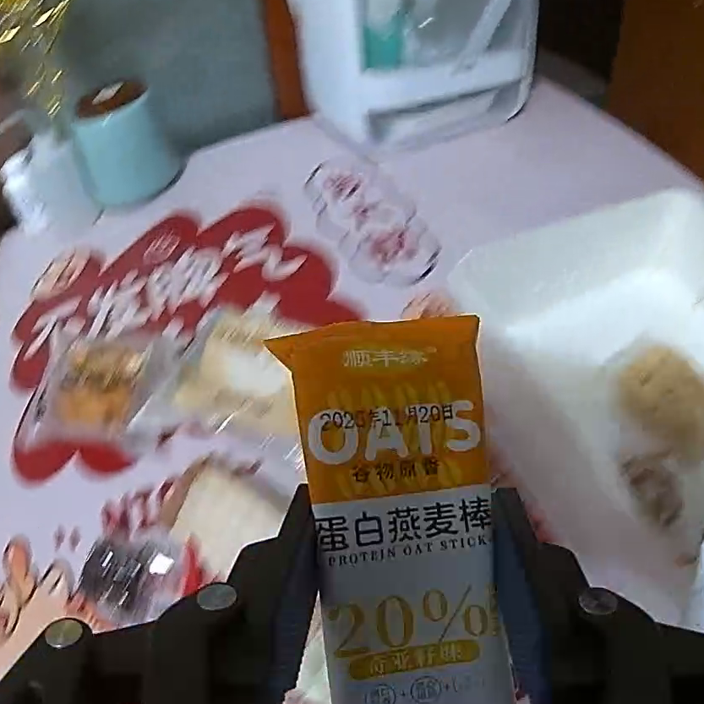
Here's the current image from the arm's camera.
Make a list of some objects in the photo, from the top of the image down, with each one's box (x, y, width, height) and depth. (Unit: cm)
light blue canister: [74, 80, 111, 127], 50.3 cm
orange snack packet: [267, 316, 222, 188], 11.3 cm

